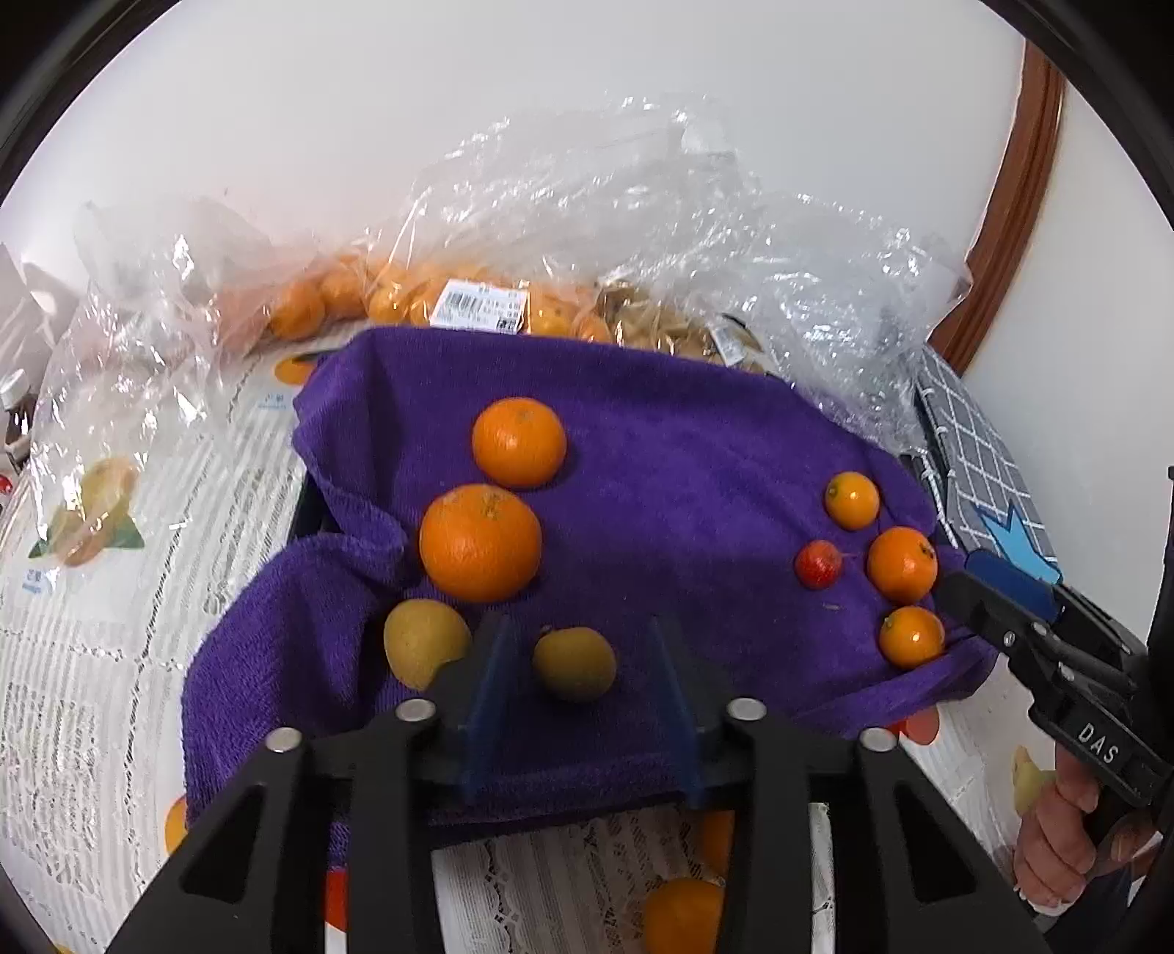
Assuming the lens faces north, is the small red fruit @ (x=817, y=564) east or west of the large orange @ (x=478, y=534)?

east

Suppose someone insists the brown-green round fruit @ (x=572, y=660) is not farther from the camera than the small red fruit @ (x=817, y=564). Are they wrong or right?

right

